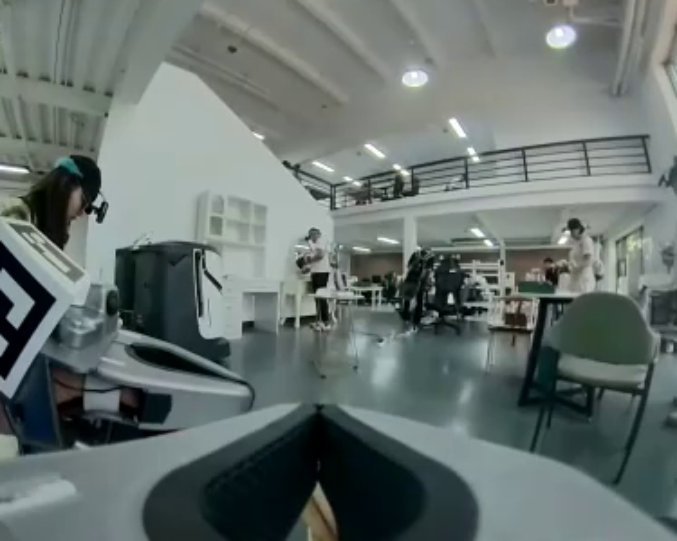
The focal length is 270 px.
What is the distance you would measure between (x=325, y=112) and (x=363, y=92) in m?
1.345

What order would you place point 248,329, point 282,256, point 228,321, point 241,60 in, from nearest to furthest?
point 228,321 < point 248,329 < point 282,256 < point 241,60

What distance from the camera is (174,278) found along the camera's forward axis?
6.201 ft

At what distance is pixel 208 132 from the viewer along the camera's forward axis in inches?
128.84

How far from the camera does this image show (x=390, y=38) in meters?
5.035

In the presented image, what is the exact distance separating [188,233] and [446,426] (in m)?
3.285

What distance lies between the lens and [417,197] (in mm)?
6233

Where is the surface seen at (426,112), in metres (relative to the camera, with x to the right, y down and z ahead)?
(2.285, -4.009, 6.219)

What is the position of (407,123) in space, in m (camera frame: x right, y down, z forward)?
(1.832, -3.858, 6.558)

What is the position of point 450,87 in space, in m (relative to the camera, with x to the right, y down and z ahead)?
(2.786, -4.471, 5.699)

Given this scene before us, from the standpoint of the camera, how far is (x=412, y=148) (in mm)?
8219

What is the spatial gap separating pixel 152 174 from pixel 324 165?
7.126 metres

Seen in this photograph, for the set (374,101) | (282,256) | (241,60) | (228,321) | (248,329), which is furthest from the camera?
(374,101)

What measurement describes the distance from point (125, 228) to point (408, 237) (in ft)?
18.795

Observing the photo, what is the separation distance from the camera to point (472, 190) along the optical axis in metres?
5.508

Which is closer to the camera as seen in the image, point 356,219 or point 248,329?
point 248,329

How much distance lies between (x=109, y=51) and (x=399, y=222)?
265.57 inches

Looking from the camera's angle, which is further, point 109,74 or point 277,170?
point 277,170

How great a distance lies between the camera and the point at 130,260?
2.001 metres

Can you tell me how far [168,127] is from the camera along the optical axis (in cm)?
275.7

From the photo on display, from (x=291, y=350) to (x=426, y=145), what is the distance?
772.7cm

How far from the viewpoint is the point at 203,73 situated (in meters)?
5.420

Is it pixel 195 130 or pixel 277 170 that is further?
pixel 277 170
